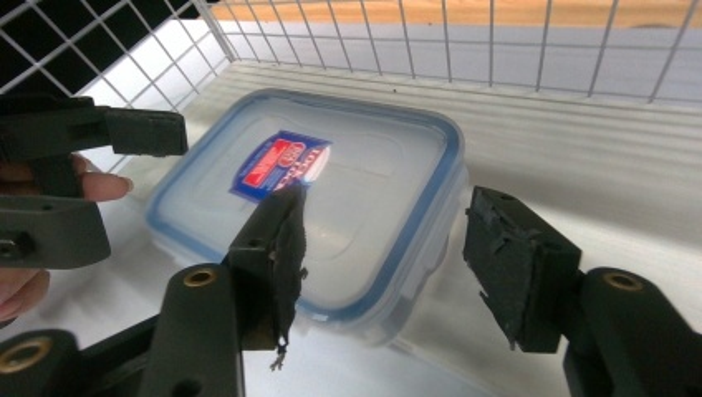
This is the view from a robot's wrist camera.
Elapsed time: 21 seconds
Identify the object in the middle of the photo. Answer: It is a clear plastic food container with a blue-rimmed lid.
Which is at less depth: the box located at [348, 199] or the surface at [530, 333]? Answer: The surface at [530, 333]
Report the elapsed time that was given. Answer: The elapsed time is 21 seconds.
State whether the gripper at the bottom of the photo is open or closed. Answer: It is open.
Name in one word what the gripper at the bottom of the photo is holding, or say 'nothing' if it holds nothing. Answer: Nothing
